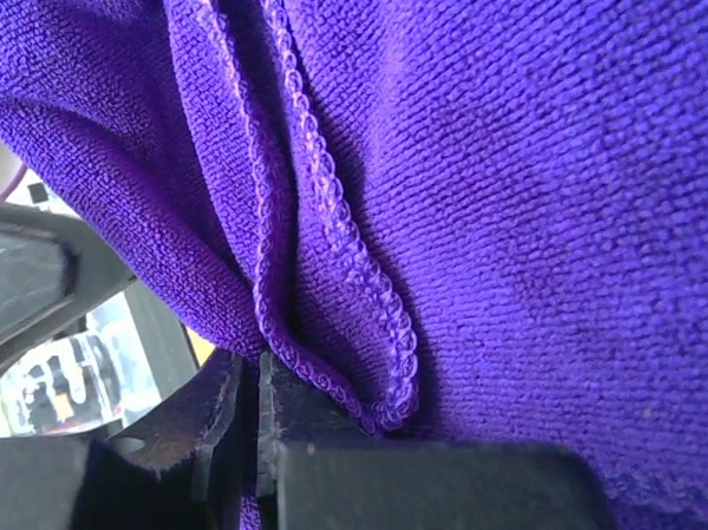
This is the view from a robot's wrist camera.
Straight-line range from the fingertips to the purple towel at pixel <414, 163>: 8.3 centimetres.
